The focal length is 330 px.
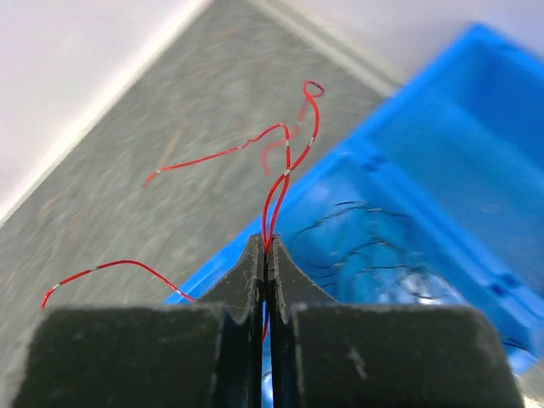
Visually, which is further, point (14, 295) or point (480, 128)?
point (14, 295)

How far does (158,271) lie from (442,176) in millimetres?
385

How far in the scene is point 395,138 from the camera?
36.1 cm

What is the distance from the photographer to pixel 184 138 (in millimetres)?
504

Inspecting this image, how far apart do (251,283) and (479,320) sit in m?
0.06

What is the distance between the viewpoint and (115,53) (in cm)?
54.1

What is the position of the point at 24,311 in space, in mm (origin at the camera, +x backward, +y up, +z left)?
(-526, -171, 395)

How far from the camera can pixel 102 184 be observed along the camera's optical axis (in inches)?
21.08

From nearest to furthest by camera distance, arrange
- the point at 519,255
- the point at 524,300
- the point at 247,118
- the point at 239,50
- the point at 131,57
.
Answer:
the point at 524,300
the point at 519,255
the point at 247,118
the point at 239,50
the point at 131,57

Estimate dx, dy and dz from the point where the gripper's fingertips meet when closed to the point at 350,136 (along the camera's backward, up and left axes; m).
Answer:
(-0.154, 0.080, -0.075)

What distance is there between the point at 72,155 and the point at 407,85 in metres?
0.54

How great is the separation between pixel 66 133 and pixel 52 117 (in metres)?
0.04

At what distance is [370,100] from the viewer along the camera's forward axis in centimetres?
42.6

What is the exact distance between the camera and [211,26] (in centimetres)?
54.0

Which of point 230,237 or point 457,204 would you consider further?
point 230,237

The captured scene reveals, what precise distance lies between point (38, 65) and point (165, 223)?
11.75 inches

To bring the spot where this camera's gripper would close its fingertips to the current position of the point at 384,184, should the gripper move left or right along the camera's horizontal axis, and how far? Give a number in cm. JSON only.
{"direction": "right", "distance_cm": 10.0}

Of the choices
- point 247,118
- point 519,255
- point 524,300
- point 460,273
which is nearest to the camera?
point 524,300

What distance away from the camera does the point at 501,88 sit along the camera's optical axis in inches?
12.12

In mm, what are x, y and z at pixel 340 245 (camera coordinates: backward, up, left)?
(-392, -48, -82)

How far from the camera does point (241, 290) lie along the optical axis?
3.49 inches

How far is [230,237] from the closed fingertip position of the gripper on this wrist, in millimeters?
299

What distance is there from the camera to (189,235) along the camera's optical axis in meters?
0.46

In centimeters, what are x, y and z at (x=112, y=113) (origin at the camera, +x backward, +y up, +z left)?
(-56.5, 15.6, 27.0)

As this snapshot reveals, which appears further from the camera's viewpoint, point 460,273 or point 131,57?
point 131,57

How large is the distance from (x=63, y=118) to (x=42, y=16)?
0.16 metres

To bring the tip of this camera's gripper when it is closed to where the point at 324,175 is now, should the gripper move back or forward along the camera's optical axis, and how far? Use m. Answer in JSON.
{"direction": "forward", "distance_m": 0.160}
